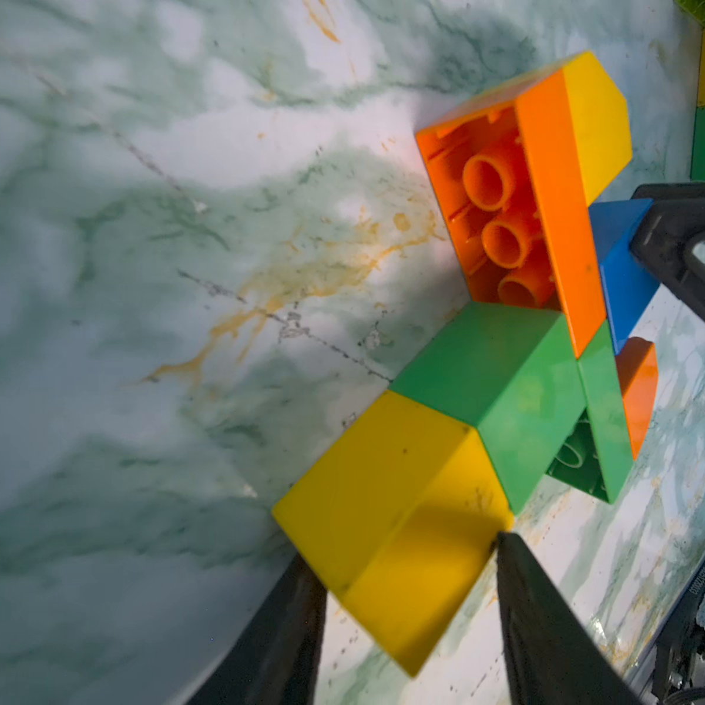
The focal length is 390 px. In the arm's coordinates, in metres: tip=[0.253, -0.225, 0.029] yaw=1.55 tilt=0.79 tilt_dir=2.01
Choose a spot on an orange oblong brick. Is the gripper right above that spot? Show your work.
Orange oblong brick: pixel (555, 202)
Going straight down, the gripper lands at: (404, 554)
Offset right in the image ~ 0.032 m
Offset up in the image ~ 0.079 m
Image right, in the arm's axes = (cos(yaw), sin(yaw)) = (cos(1.55), sin(1.55)) = (0.021, 1.000)
Image up, in the arm's axes = (-sin(yaw), cos(yaw)) = (-1.000, 0.021)
Move = offset right * image right + offset up * image up = 0.032 * (0.021, 1.000) + 0.079 * (-1.000, 0.021) = (-0.078, 0.034) m
Target = tip + move = (0.253, -0.225) + (-0.078, 0.034) = (0.175, -0.191) m
Length of the move = sqrt((-0.078)**2 + 0.034**2) = 0.085 m
Lined up (within 0.02 m)? 0.085 >= 0.02, so no
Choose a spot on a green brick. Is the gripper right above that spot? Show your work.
Green brick: pixel (493, 379)
Going straight down, the gripper lands at: (404, 554)
Offset right in the image ~ 0.017 m
Offset up in the image ~ 0.040 m
Image right, in the arm's axes = (cos(yaw), sin(yaw)) = (cos(1.55), sin(1.55)) = (0.021, 1.000)
Image up, in the arm's axes = (-sin(yaw), cos(yaw)) = (-1.000, 0.021)
Move = offset right * image right + offset up * image up = 0.017 * (0.021, 1.000) + 0.040 * (-1.000, 0.021) = (-0.040, 0.018) m
Target = tip + move = (0.253, -0.225) + (-0.040, 0.018) = (0.213, -0.207) m
Length of the move = sqrt((-0.040)**2 + 0.018**2) = 0.044 m
Lined up (within 0.02 m)? 0.044 >= 0.02, so no
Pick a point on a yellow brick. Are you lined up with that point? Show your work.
Yellow brick: pixel (372, 489)
Going straight down, the gripper lands at: (404, 554)
Offset right in the image ~ -0.011 m
Offset up in the image ~ 0.022 m
Image right, in the arm's axes = (cos(yaw), sin(yaw)) = (cos(1.55), sin(1.55)) = (0.021, 1.000)
Image up, in the arm's axes = (-sin(yaw), cos(yaw)) = (-1.000, 0.021)
Move = offset right * image right + offset up * image up = -0.011 * (0.021, 1.000) + 0.022 * (-1.000, 0.021) = (-0.022, -0.011) m
Target = tip + move = (0.253, -0.225) + (-0.022, -0.011) = (0.231, -0.236) m
Length of the move = sqrt((-0.022)**2 + (-0.011)**2) = 0.025 m
Lined up (within 0.02 m)? 0.025 >= 0.02, so no
